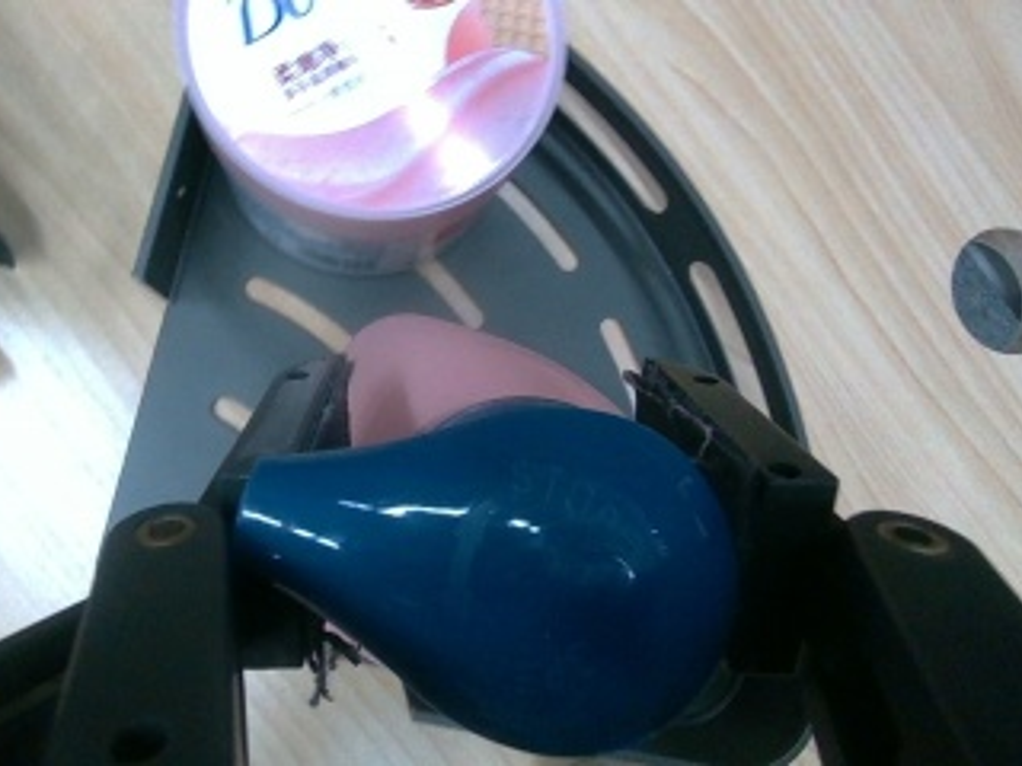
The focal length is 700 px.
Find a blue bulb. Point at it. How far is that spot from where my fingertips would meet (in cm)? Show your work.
Where the fingertips would meet: pixel (478, 422), depth ≈ 11.2 cm
Blue bulb: pixel (506, 544), depth ≈ 6.9 cm
Forward = object depth - fingertip depth = 6.9 - 11.2 = -4.3 cm
Right of the fingertips ≈ -0.1 cm
Down from the fingertips ≈ 1.0 cm
Distance = sqrt(forward^2 + right^2 + down^2) = sqrt((-4.3)^2 + (-0.1)^2 + 1.0^2) = 4.4 cm
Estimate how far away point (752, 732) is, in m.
0.217
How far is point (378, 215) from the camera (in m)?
0.166
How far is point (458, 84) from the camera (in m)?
0.171
